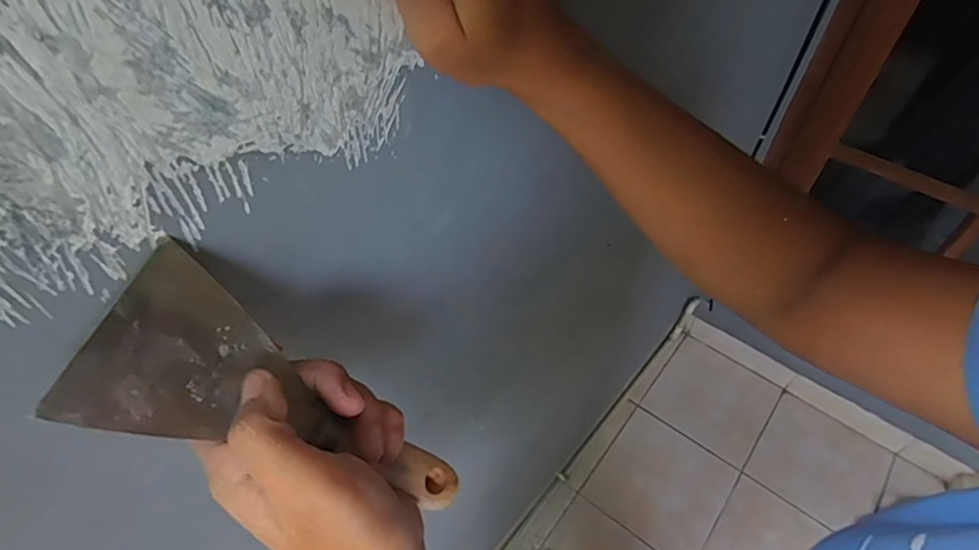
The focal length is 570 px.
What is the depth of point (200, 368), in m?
0.236
